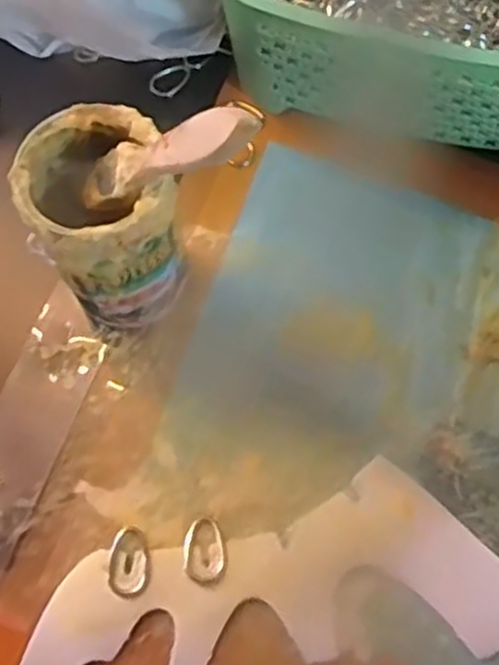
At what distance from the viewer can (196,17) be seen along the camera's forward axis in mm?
425

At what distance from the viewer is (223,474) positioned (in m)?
0.392

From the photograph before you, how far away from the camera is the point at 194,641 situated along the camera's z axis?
0.369 meters

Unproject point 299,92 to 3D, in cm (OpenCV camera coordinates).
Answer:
(3.0, -14.6, 42.9)

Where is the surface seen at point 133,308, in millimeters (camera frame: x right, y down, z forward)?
(-60, -14, 385)

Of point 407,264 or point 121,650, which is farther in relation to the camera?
point 407,264

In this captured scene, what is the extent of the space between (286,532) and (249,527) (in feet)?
0.060

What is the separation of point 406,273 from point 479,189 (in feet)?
0.251

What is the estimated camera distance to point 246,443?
397 millimetres

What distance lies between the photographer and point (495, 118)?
0.397 m

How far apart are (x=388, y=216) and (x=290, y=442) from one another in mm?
145

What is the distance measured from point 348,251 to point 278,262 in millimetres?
42

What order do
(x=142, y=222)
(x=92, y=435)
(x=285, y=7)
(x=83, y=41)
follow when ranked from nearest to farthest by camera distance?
(x=142, y=222) → (x=285, y=7) → (x=92, y=435) → (x=83, y=41)

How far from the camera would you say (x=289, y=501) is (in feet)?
1.269

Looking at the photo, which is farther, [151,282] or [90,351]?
[90,351]

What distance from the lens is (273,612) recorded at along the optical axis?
374 millimetres

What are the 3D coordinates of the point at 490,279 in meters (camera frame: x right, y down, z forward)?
(0.141, -0.032, 0.424)

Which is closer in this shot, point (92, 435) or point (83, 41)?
point (92, 435)

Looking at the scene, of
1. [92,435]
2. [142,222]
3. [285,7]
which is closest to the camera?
[142,222]

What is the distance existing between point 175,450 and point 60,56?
27.2 centimetres

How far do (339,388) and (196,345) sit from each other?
0.082 metres

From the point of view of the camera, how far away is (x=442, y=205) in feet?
1.428

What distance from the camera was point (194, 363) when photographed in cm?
41.1
